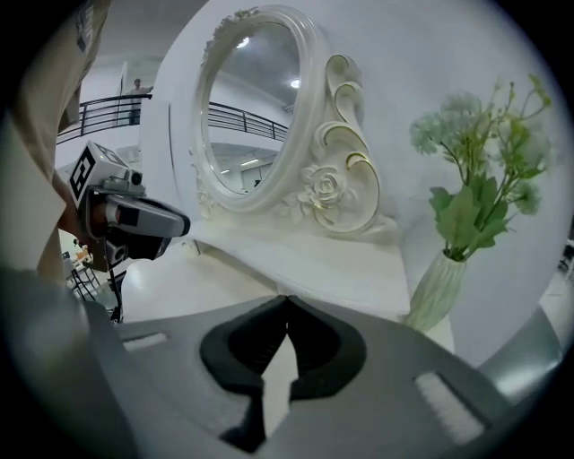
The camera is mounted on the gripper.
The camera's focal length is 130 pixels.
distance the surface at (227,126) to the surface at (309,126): 4.75 metres
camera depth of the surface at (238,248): 0.26 metres
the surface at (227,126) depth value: 3.38 metres
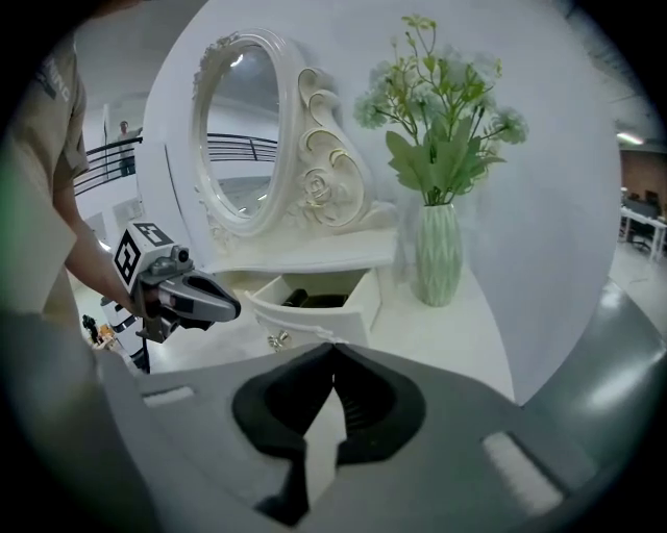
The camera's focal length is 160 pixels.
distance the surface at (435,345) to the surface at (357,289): 0.10 metres
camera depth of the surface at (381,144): 0.23 metres
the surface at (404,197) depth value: 0.26 metres
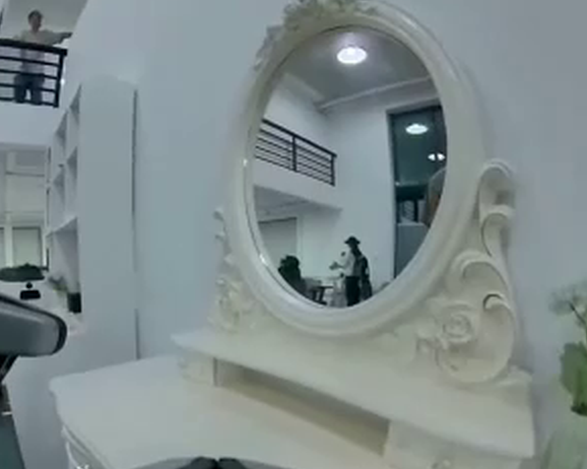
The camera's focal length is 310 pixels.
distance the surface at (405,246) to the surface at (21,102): 4.11 metres
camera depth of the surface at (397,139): 0.57 metres
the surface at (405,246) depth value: 0.54 metres
